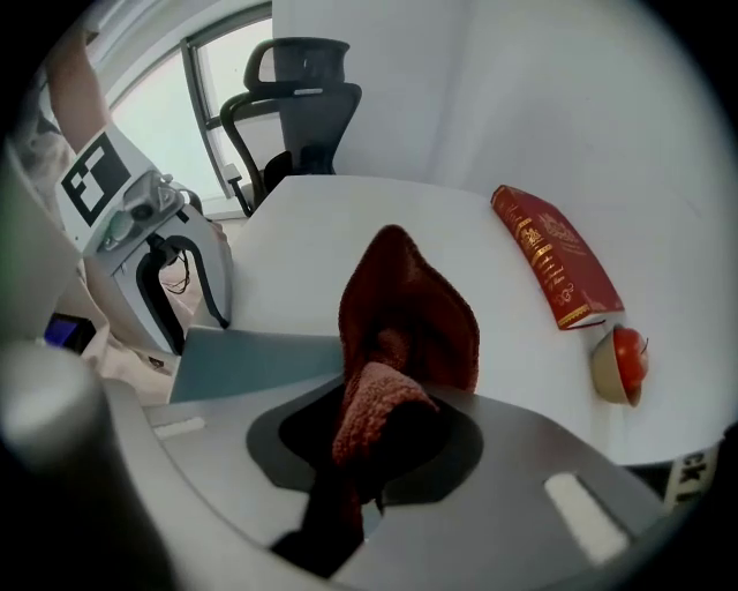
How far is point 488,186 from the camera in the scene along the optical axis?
0.50 meters

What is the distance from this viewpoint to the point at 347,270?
18.7cm

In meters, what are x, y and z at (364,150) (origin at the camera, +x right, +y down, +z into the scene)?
(-0.029, -0.968, 1.019)

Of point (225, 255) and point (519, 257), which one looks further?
point (519, 257)

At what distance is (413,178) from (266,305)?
1.38 metres

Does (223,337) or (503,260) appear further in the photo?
(503,260)

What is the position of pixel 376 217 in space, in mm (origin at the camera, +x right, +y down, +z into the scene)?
(11, -106, 244)

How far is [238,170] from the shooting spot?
2.204 feet

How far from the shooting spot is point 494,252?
8.76 inches

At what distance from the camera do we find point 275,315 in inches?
6.01

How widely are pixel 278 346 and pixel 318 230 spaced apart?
15.7cm

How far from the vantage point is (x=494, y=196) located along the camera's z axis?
28.0cm

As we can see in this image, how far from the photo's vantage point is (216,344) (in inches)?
4.91

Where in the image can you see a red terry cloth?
(403, 316)

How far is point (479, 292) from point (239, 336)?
0.824ft

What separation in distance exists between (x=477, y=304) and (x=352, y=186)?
0.936 ft

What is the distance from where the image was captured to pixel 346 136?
3.089ft

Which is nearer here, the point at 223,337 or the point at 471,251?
the point at 223,337
